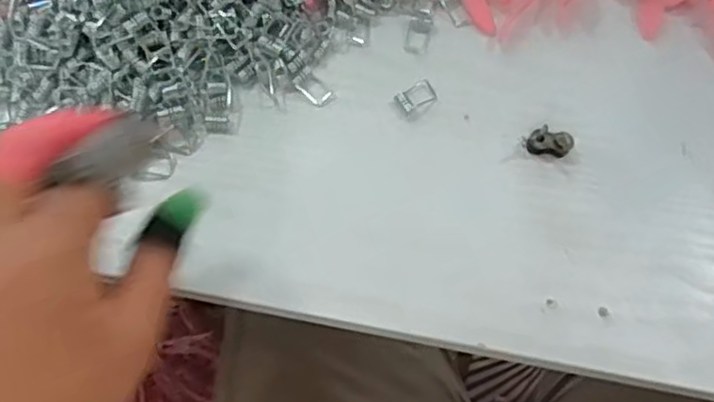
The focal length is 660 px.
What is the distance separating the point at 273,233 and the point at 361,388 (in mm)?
171

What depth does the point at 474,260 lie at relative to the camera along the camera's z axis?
33.9 cm

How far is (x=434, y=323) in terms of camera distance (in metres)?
0.330

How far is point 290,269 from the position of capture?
0.341 meters

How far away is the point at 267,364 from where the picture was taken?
18.62 inches

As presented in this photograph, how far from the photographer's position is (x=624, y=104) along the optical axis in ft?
1.198

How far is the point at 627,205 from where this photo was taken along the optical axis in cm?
34.8

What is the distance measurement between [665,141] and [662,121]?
0.012 m

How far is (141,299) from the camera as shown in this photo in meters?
0.252

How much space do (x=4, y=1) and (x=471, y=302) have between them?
0.302m

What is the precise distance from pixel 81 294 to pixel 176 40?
0.174 meters

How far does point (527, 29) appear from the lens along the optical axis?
1.248ft

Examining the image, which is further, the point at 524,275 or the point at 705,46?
the point at 705,46

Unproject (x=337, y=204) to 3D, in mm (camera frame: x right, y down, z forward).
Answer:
(-10, 2, 353)

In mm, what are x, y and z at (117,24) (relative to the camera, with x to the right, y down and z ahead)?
(-126, -94, 354)

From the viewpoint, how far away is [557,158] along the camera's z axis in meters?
0.356

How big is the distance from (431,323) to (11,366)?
0.589ft

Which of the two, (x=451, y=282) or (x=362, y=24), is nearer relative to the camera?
(x=451, y=282)

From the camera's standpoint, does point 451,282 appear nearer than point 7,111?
Yes

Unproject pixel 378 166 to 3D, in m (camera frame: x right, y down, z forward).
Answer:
(0.012, -0.019, 0.358)

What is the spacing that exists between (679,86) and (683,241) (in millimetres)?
94
